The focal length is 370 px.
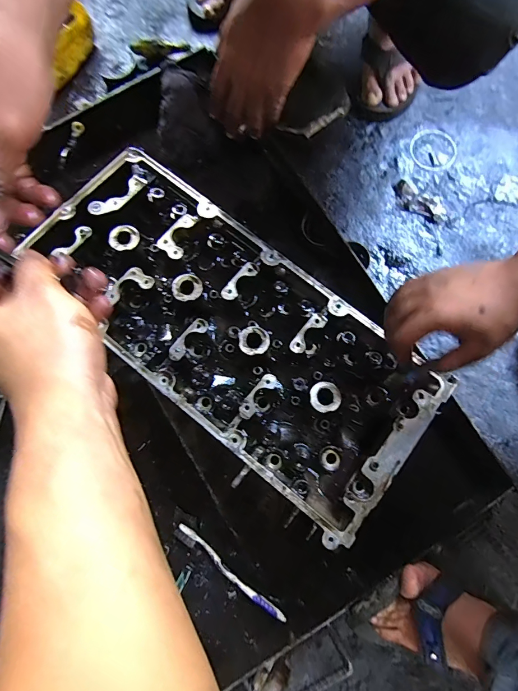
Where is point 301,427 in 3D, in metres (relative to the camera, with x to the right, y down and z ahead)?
(0.053, 0.101, 0.455)

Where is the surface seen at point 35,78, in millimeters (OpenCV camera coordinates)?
(-136, -163, 225)

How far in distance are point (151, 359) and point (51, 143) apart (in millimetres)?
427

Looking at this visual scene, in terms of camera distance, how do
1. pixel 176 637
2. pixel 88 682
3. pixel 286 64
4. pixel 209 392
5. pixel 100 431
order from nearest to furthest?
pixel 88 682 < pixel 176 637 < pixel 100 431 < pixel 286 64 < pixel 209 392

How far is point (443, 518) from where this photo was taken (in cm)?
52.6

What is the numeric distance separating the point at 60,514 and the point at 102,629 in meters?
0.05

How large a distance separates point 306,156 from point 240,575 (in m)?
0.65

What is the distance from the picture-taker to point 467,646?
1.343 feet

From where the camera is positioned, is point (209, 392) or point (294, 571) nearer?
point (209, 392)

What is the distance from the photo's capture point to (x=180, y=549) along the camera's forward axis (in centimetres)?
49.9

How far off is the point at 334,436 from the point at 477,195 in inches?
18.84

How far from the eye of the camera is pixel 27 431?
185mm

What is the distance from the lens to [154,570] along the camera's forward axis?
0.17 meters

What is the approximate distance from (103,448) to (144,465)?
35.3cm

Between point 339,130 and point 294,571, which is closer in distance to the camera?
point 294,571

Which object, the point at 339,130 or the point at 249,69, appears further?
the point at 339,130

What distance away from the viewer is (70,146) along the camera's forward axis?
0.46 metres

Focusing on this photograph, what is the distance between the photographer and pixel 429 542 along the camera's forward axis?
1.750ft

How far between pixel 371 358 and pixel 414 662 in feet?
1.30

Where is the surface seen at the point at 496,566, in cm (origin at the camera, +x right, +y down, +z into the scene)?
(32.5, 30.2, 50.4)

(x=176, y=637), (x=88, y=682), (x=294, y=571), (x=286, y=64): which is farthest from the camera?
(x=294, y=571)

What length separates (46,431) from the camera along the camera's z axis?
0.18 metres

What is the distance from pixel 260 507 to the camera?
0.52 meters
